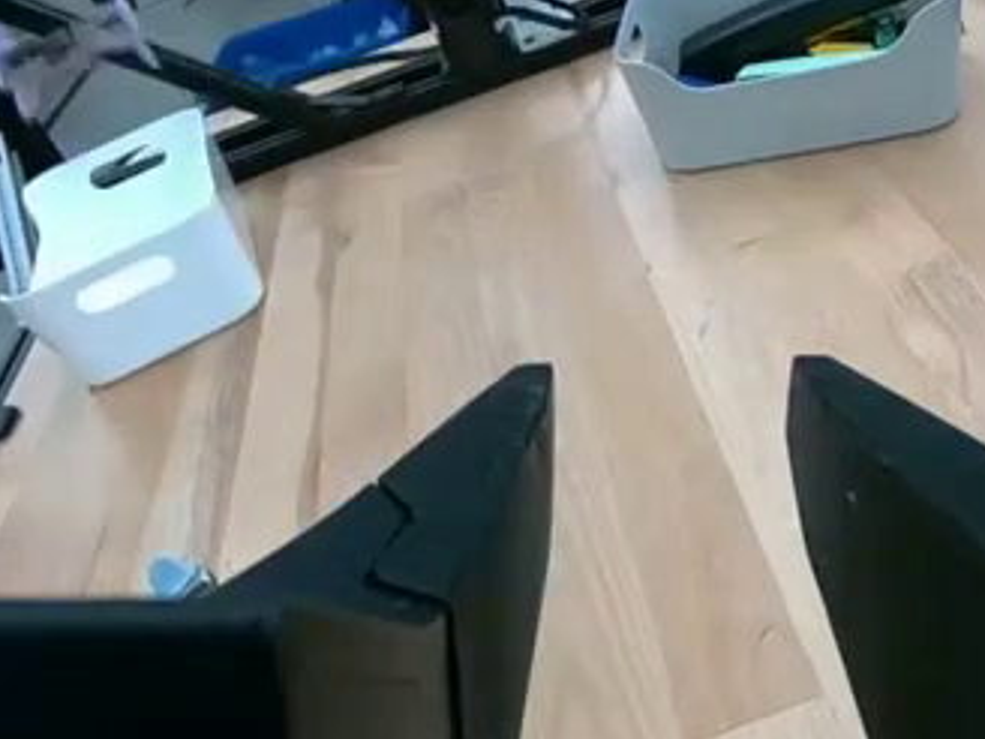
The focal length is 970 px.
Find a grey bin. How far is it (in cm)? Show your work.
Pixel: (887, 94)
Edges: (628, 89), (958, 11)
Apparent span = sqrt((958 - 628)^2 + (89 - 11)^2) = 339 px
Real span ≈ 18.2 cm
Depth = focal length * real span / apparent span = 970 * 18.2 / 339 = 52.1 cm
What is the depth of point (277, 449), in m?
0.50
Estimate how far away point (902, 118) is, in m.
0.55
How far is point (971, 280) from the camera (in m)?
0.45
